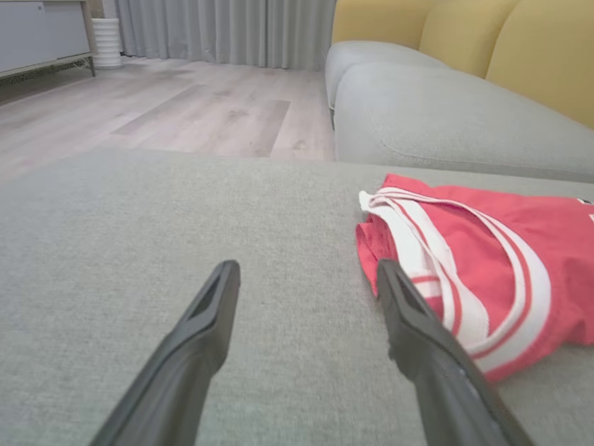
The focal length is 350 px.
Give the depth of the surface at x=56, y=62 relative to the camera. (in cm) 216.0cm
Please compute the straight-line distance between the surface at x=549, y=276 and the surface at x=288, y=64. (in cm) 363.2cm
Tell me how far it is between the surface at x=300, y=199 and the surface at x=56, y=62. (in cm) 256.1cm
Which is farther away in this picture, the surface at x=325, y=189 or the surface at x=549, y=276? the surface at x=325, y=189
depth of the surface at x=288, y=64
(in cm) 344.9cm
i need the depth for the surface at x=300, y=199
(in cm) 30.8cm
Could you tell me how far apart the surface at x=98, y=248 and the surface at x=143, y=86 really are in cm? 249.8cm
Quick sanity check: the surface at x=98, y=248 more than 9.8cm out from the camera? yes
